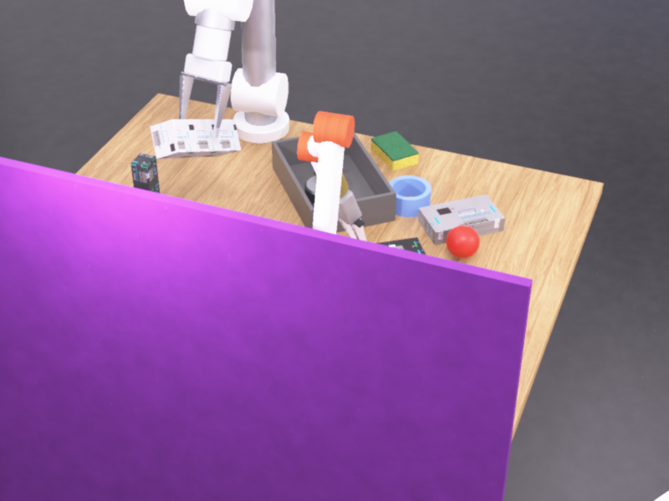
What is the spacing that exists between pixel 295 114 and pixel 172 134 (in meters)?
2.139

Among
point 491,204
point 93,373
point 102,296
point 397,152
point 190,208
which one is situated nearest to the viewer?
point 190,208

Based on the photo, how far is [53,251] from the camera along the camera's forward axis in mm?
2146

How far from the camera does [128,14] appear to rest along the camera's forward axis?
5.178m

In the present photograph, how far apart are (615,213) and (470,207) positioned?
1.507m

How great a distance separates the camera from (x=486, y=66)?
4.791 metres

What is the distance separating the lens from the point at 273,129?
9.415 ft

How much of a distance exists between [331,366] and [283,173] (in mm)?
767

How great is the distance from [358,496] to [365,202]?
66.9 centimetres

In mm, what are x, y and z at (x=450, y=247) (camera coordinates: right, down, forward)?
(248, -6, 2486)

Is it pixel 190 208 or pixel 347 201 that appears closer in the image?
pixel 190 208

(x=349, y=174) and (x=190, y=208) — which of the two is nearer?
(x=190, y=208)

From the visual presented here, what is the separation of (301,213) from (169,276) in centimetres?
59.7

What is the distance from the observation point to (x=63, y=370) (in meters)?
2.341

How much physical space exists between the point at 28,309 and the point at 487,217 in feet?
3.285

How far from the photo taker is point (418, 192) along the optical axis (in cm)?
268.5

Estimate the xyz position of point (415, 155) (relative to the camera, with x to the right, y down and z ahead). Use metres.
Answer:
(0.194, -0.228, 2.789)

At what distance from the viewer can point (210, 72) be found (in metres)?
2.410

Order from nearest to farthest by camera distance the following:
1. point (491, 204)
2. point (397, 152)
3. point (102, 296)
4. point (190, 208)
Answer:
point (190, 208), point (102, 296), point (491, 204), point (397, 152)

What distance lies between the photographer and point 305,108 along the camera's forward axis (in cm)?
451.6

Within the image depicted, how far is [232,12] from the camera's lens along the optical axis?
7.749ft

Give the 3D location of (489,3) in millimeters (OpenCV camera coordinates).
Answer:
(704, -1122, 5265)
